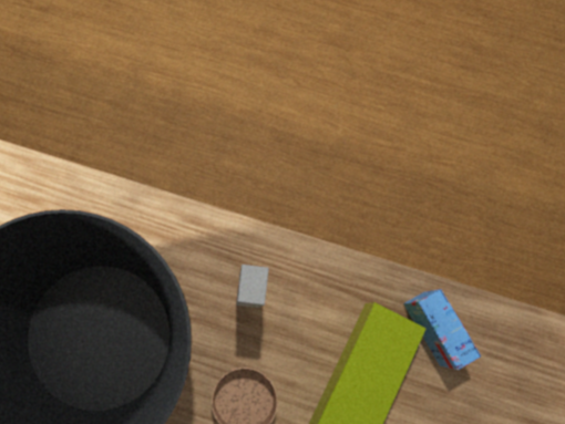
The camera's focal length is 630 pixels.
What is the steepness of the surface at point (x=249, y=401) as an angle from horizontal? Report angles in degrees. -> 0
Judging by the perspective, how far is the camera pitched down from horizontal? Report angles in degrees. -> 79
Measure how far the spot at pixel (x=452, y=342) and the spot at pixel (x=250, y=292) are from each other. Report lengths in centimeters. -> 25.9
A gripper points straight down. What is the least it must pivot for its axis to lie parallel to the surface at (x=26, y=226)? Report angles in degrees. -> 3
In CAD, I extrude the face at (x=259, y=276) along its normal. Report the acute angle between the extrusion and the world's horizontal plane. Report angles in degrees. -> 90
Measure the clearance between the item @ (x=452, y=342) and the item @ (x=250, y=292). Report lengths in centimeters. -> 18.6
